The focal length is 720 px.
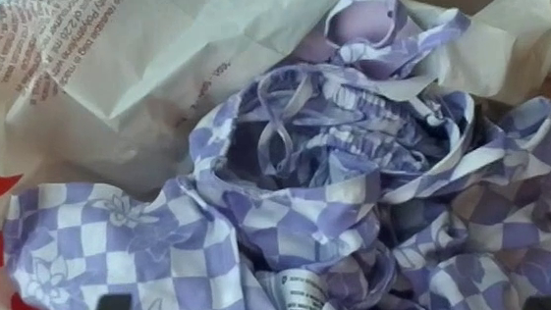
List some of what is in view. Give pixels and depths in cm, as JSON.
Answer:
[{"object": "care label", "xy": [304, 300], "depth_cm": 27.0}]

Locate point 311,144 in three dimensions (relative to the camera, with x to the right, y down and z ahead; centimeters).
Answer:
(1.5, -0.4, 31.2)

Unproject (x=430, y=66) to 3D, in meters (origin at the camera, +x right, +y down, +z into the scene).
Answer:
(0.061, -0.035, 0.300)

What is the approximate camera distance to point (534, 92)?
318 millimetres

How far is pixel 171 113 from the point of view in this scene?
13.17 inches

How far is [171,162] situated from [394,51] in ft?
0.380

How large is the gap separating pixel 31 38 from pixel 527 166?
8.83 inches

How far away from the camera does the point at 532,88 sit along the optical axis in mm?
315

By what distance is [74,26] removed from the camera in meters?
0.328

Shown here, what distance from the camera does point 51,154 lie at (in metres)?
0.340

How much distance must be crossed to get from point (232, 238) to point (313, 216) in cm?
3.4

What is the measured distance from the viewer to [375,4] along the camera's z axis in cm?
30.0

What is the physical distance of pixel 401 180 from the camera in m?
0.302

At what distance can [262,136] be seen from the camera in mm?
317

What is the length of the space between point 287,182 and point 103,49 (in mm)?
104
